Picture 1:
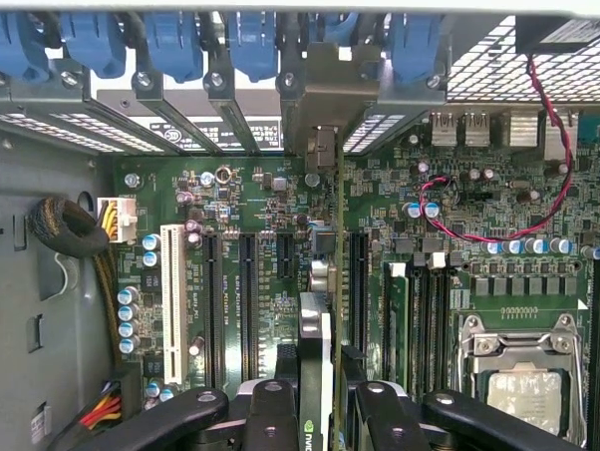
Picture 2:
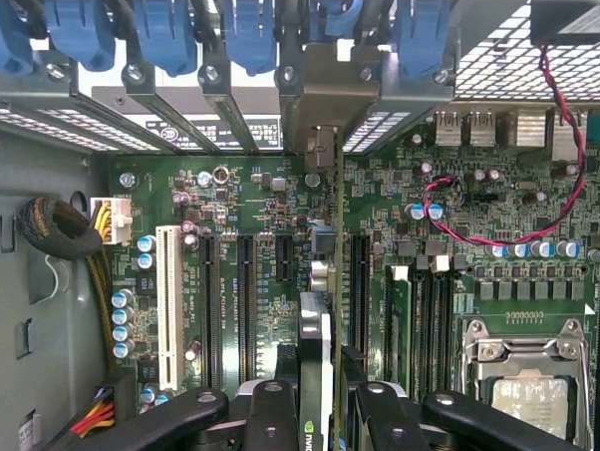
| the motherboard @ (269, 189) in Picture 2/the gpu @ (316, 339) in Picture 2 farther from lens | The motherboard |
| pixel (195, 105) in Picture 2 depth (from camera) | 12.3 centimeters |
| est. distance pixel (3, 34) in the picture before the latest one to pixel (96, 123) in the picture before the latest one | 4.5 centimeters |
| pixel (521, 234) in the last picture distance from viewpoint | 21.8 centimeters |
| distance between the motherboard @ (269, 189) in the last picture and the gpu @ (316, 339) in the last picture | 10.0 centimeters |
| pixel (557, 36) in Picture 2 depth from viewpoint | 8.5 centimeters |
